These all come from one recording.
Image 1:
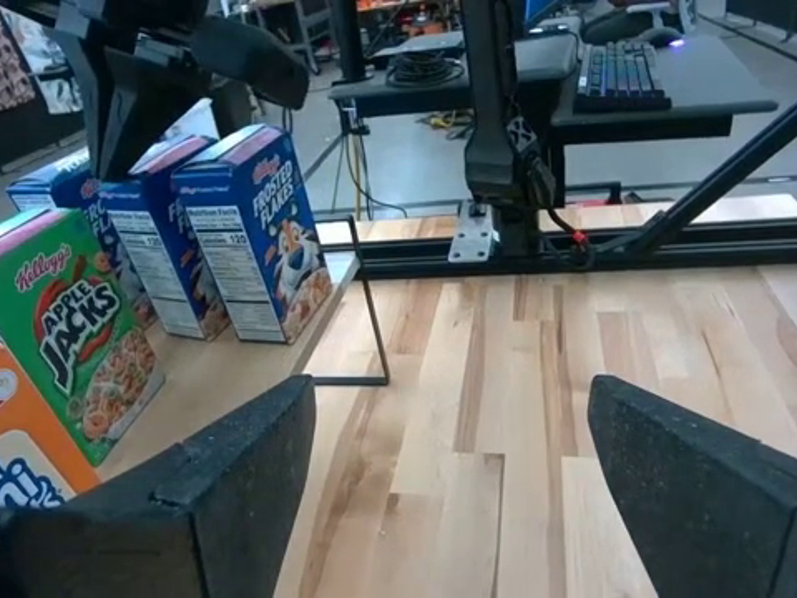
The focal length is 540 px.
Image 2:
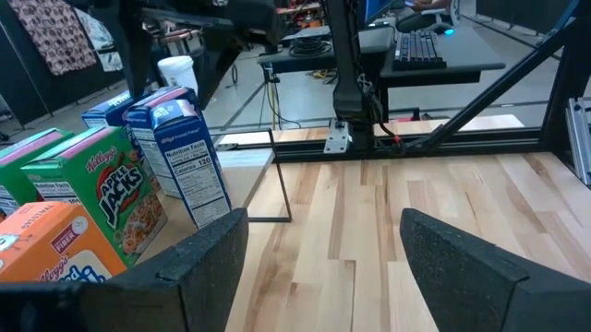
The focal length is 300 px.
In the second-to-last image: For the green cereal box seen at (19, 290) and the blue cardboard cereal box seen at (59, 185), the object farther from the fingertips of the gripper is the blue cardboard cereal box.
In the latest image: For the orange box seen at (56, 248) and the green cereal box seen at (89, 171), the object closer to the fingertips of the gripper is the orange box.
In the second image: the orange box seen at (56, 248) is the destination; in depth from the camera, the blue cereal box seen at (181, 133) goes closer
